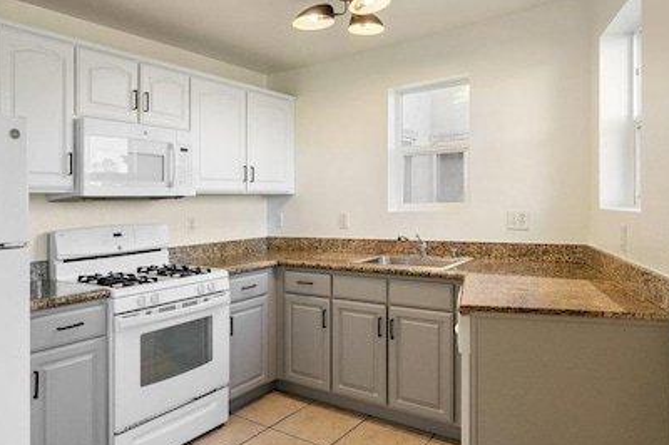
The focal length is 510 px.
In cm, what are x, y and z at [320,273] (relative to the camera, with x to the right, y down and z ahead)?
(-10, 33, 318)

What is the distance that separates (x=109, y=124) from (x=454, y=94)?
2.25 m

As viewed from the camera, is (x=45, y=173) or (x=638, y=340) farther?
(x=45, y=173)

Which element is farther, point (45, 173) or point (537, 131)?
point (537, 131)

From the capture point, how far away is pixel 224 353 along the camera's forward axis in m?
2.82

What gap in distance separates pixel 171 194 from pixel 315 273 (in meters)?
1.00

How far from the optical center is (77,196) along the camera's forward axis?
2.52 meters

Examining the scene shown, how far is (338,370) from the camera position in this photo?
3.08 meters

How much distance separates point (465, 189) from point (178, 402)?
2.19 m

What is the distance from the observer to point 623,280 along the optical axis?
219 cm

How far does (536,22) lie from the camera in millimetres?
3142

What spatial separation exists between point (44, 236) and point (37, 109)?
67 cm

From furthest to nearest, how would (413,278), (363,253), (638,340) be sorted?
(363,253)
(413,278)
(638,340)

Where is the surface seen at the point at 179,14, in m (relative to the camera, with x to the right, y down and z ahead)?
(-0.89, -1.17, 2.94)

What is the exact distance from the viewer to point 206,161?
326cm

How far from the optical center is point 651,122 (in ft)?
6.25

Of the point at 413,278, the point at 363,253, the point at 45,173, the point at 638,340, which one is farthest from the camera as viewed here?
the point at 363,253

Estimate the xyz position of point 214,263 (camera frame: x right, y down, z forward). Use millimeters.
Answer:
(-836, 290, 3440)

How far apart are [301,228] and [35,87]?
212 cm

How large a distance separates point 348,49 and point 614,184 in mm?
1928

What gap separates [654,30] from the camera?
1916mm

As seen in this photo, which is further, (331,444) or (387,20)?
(387,20)

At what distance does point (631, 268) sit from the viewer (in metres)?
2.07
